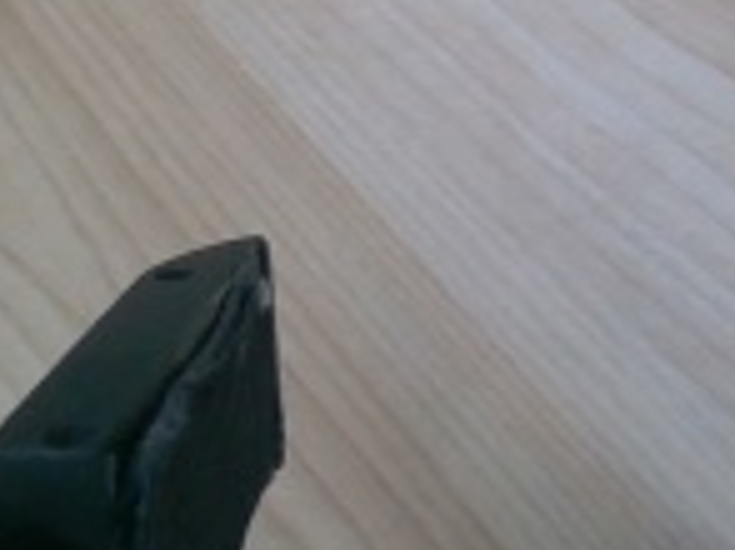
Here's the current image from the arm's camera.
camera proximity the point at (637, 212) vs the point at (172, 27) - the point at (637, 212)
closer to viewer the point at (362, 192) vs the point at (622, 537) - the point at (622, 537)
spatial distance the point at (717, 227) to the point at (637, 212) - 1.2 centimetres
est. distance the point at (172, 27) to the point at (362, 192) - 4.4 centimetres
more distant: the point at (162, 37) or the point at (717, 227) - the point at (162, 37)
